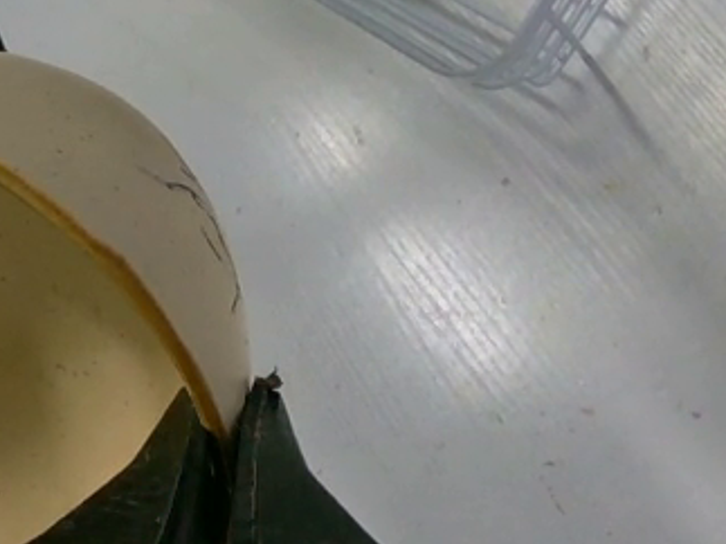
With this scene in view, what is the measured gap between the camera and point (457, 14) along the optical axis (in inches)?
16.26

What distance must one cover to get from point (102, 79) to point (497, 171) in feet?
0.82

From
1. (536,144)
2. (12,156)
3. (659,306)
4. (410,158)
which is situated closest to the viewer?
(12,156)

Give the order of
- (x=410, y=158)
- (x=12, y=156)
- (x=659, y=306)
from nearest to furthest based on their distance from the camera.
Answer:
(x=12, y=156)
(x=659, y=306)
(x=410, y=158)

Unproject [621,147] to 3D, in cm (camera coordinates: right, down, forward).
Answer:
(10.5, -5.1, 37.8)

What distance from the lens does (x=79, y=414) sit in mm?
165

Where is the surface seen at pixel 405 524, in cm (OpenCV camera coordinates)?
(1.9, 11.8, 41.5)

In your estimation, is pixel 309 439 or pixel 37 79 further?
pixel 309 439

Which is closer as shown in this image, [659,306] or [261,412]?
[261,412]

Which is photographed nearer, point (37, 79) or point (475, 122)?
point (37, 79)

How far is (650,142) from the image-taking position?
37.3 centimetres

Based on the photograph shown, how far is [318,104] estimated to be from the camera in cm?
44.5

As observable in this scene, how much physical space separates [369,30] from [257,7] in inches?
2.72

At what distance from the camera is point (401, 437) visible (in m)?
0.42

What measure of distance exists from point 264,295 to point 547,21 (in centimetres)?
18.7

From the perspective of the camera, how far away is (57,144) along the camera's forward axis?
0.12 meters

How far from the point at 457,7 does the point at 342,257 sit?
12.6 cm

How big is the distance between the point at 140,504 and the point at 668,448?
0.31 m

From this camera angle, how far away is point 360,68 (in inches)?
17.12

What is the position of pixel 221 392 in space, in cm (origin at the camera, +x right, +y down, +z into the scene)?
(-2.0, 1.7, 12.2)

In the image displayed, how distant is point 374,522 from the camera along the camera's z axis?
1.385 ft

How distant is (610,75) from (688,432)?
0.486 ft

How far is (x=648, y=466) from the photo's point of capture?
36.8 centimetres
